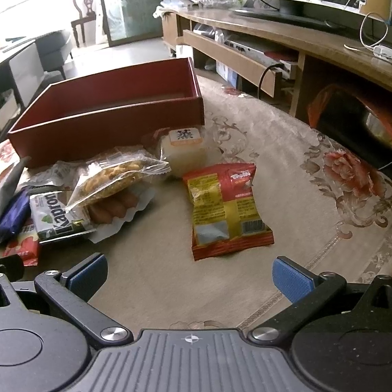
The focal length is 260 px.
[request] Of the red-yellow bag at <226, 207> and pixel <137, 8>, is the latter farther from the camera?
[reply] yes
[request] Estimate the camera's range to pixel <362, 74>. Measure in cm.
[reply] 30.1 centimeters
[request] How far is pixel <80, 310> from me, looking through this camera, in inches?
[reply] 2.5 inches
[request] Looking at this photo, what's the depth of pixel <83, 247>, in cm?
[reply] 23.8 centimeters
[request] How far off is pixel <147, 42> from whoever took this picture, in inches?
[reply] 88.2 inches
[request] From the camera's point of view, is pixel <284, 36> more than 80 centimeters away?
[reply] no
